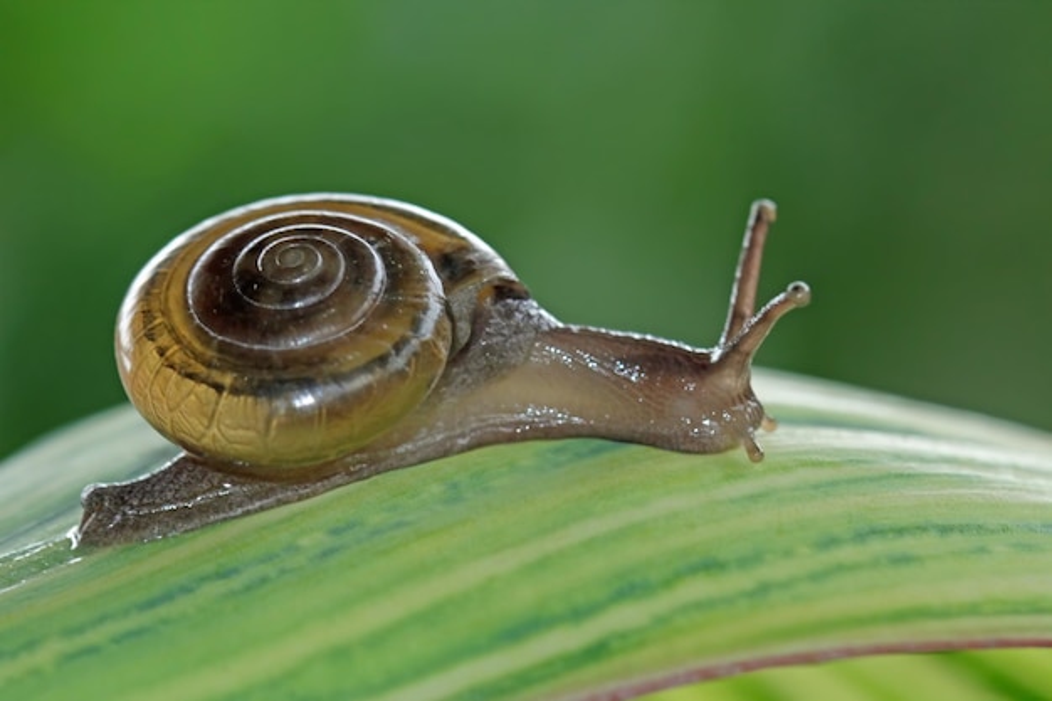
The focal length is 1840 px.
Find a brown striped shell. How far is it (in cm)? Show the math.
Pixel: (298, 326)
Opposite edges: (126, 387), (499, 259)
Apparent span = √((499 - 126)² + (387 - 259)²) = 394 px
Actual span ≈ 1.5 cm
Depth = focal length · actual span / apparent span = 1840 · 1.5 / 394 = 7.0 cm
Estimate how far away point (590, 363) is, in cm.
7.8
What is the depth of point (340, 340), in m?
0.07
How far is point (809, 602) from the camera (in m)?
0.05
